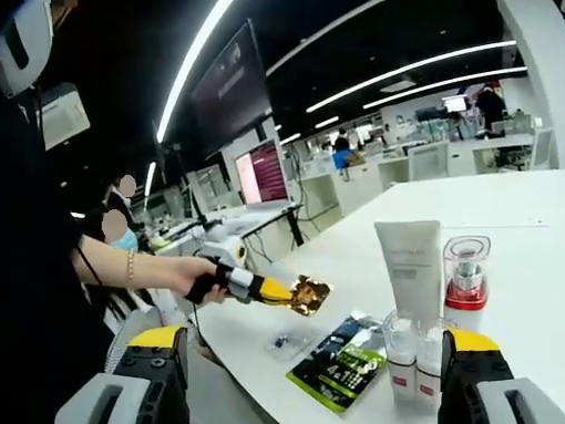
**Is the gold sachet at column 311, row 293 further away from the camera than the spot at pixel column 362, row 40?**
Nope

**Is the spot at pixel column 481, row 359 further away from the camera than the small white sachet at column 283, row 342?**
Nope

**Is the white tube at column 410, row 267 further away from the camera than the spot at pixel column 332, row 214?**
Nope

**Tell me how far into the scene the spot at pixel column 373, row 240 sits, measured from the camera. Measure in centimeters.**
Roughly 60.9 cm

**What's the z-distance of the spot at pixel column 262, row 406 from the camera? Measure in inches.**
Roughly 8.8 in

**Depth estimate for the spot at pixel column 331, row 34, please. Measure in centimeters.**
Roughly 257.8 cm

